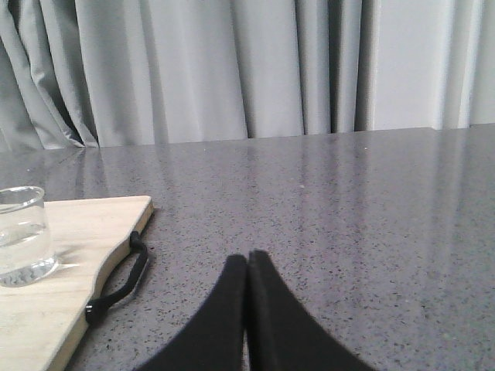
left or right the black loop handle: left
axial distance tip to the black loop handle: 4.5 inches
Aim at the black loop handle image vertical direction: down
